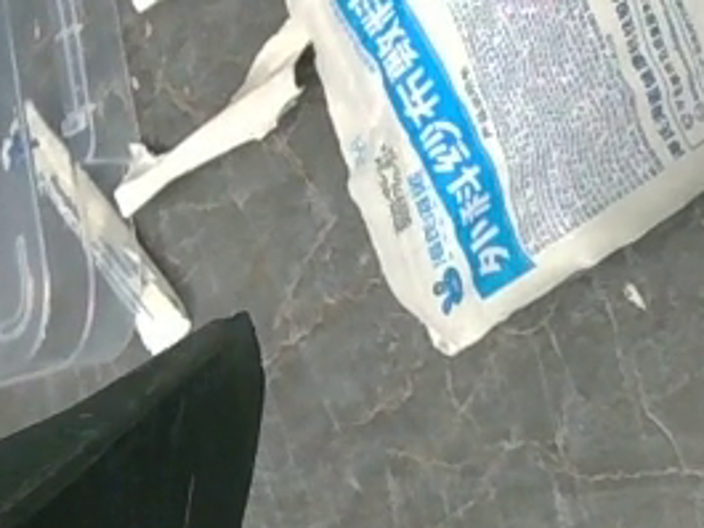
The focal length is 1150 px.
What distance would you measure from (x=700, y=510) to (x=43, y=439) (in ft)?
0.432

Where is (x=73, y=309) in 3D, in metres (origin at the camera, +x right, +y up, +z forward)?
(-0.071, -0.011, 0.318)

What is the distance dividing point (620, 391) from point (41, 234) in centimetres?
18.4

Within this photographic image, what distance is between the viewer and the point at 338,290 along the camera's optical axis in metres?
0.265

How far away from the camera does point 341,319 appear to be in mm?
266

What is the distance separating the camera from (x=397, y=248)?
23.2cm

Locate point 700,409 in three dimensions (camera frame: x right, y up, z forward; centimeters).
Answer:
(6.1, -2.6, 19.7)

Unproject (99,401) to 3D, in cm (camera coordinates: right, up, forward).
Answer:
(-2.3, -1.3, 11.5)

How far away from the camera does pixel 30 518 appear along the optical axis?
0.088m

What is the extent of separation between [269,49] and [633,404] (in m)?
0.117

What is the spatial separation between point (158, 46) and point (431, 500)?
139 millimetres

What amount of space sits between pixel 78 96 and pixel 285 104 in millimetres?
71

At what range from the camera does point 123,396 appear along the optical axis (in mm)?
117

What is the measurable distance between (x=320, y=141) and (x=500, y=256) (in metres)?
0.078

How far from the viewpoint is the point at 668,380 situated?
0.658 feet

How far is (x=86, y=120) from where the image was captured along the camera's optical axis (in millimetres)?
309

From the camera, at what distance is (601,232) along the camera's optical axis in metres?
0.177

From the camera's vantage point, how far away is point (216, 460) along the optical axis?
0.432ft
